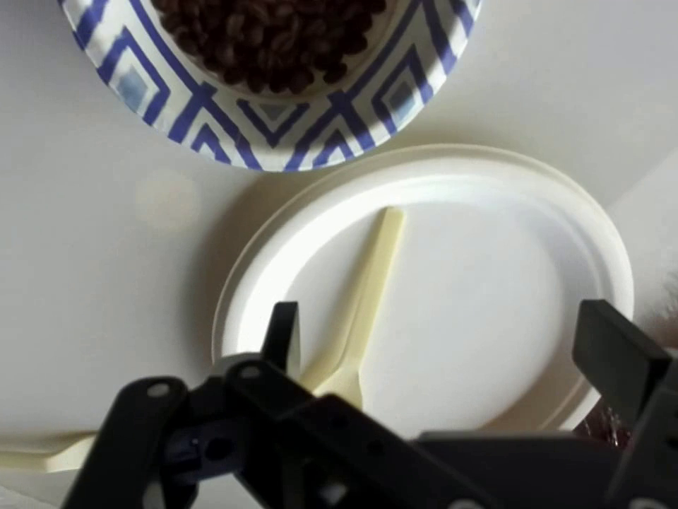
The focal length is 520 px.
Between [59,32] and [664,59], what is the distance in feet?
0.873

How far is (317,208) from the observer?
9.51 inches

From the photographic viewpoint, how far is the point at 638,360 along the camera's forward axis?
127mm

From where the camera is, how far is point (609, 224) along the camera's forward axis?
0.253m

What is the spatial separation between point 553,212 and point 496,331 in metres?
0.080

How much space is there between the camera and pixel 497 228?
10.50 inches

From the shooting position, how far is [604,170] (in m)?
0.264

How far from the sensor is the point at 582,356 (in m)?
0.156

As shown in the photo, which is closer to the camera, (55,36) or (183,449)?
(183,449)

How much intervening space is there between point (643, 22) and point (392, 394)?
0.229 meters

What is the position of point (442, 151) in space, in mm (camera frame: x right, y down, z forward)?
(49, -48, 243)

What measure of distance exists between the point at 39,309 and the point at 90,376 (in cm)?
4.6

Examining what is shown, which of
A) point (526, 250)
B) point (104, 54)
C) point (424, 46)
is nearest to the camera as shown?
point (104, 54)

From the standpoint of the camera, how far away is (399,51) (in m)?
0.215

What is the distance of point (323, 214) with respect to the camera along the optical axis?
9.55 inches

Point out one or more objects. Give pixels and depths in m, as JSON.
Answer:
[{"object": "white spoon", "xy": [369, 301], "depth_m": 0.278}, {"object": "plate", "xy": [481, 296], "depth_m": 0.285}, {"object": "bowl", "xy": [274, 134], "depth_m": 0.215}]

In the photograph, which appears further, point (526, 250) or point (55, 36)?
point (526, 250)

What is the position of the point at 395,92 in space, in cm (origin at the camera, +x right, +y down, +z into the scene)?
(2.3, -6.6, 21.2)
